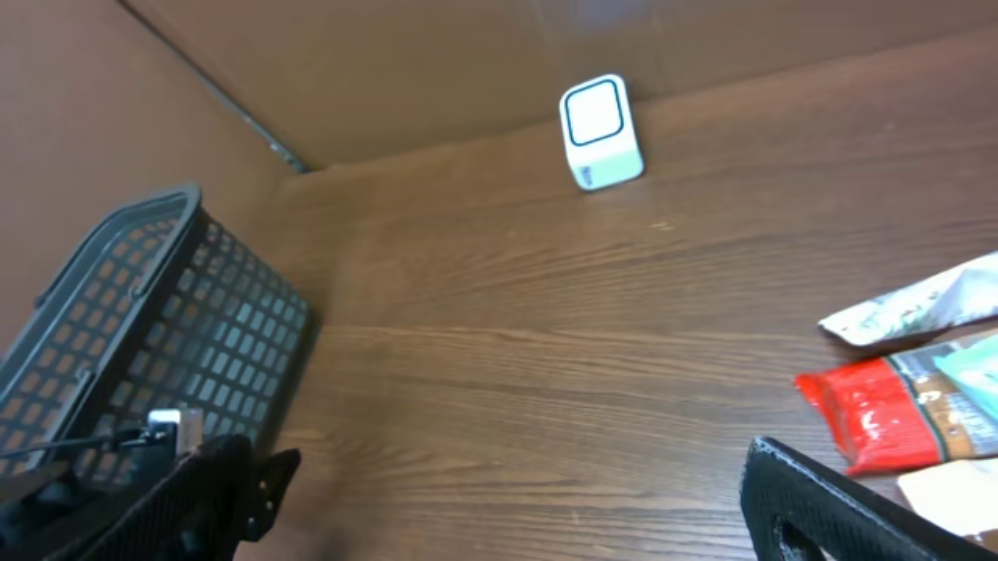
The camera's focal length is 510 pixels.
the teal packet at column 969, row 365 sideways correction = right by 33.9 centimeters
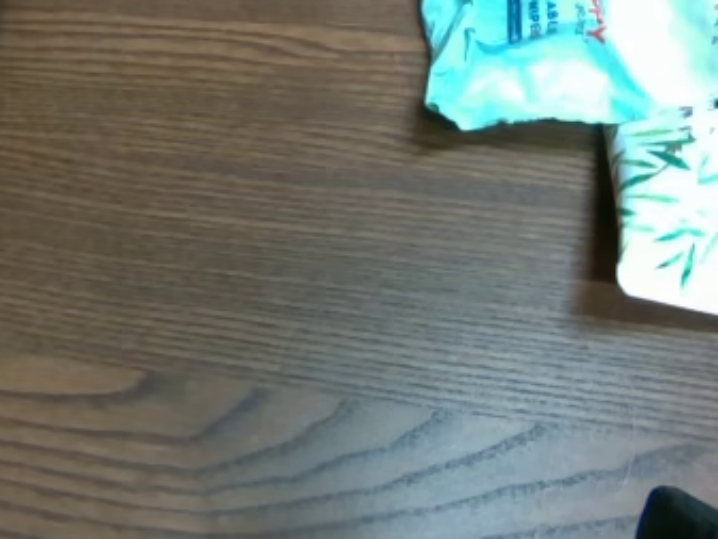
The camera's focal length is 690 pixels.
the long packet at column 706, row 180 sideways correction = right by 14.5 centimeters
